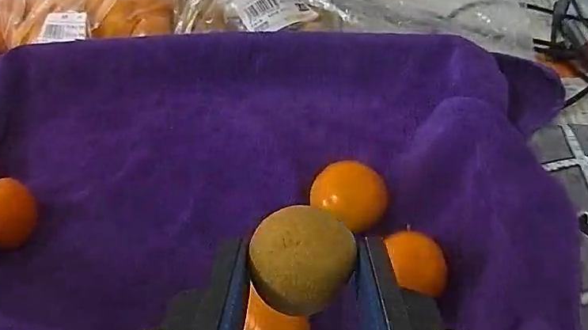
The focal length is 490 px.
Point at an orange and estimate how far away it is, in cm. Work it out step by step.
Position in the image: (347, 190)
Edges: (320, 172), (382, 214)
Size in the image = √((382 − 320)² + (214 − 172)²) = 75 px
Actual size ≈ 3.3 cm
Depth = focal length × actual size / size in the image = 490 × 3.3 / 75 = 21.6 cm
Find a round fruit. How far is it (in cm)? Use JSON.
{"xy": [0, 215], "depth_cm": 21.2}
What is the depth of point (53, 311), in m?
0.20
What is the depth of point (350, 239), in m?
0.11
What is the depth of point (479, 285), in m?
0.17
